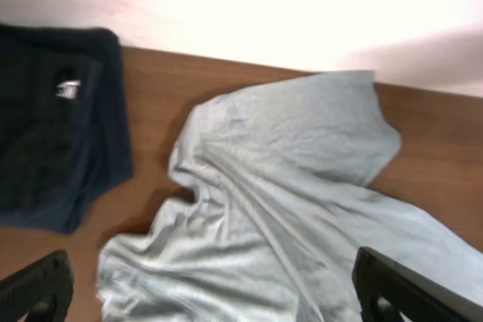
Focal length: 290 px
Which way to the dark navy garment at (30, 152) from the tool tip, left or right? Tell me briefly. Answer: Hmm, left.
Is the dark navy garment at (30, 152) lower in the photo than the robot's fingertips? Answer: No.
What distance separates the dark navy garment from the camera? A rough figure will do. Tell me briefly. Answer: Roughly 33 cm from the viewpoint.
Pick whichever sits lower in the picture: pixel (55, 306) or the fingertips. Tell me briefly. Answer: In the picture, pixel (55, 306) appears lower than the fingertips.
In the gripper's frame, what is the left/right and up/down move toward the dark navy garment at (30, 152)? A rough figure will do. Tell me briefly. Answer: Move 21 cm to the left and 6 cm down.
